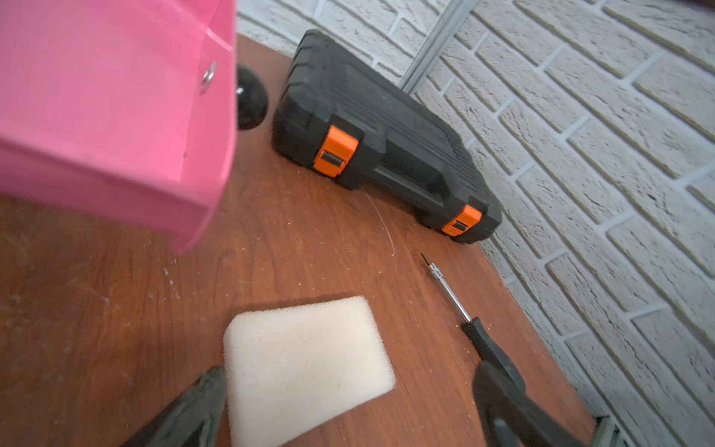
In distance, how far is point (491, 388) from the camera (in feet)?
0.27

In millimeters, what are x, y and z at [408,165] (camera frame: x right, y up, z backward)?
(78, 83, -346)

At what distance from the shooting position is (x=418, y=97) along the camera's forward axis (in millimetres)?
643

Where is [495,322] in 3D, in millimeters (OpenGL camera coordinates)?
(204, -122, -357)

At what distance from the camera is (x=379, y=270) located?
29.0cm

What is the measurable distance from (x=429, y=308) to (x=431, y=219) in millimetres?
135

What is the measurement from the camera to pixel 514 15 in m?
0.48

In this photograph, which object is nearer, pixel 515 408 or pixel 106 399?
pixel 515 408

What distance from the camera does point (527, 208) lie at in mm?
460

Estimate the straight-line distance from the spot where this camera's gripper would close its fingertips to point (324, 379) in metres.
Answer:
0.08

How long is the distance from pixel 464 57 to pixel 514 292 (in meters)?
0.48

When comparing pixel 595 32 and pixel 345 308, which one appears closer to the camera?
pixel 345 308

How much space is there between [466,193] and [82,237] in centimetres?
40.1

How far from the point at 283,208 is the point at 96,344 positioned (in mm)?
166

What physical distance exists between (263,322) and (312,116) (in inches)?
7.88

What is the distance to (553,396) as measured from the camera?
1.093ft

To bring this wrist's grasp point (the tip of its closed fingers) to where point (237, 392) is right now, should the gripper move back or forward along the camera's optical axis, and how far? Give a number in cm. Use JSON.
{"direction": "forward", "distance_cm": 4.3}

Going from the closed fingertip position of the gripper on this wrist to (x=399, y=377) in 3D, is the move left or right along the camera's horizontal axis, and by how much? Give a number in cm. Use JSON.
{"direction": "right", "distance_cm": 4.2}

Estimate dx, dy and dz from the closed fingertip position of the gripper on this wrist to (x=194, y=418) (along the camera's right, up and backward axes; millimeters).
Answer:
(-47, -2, 20)

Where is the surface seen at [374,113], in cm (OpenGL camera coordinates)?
(3.1, 15.0, -34.3)

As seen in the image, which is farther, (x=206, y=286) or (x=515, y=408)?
(x=206, y=286)

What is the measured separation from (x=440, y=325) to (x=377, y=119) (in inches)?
10.06

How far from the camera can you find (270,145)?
31.2 cm

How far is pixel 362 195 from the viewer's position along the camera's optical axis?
359 millimetres

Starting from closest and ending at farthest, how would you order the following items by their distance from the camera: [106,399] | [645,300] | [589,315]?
[106,399] < [645,300] < [589,315]

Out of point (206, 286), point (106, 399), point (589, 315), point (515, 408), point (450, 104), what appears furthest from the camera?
point (450, 104)

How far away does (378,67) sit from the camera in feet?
2.03
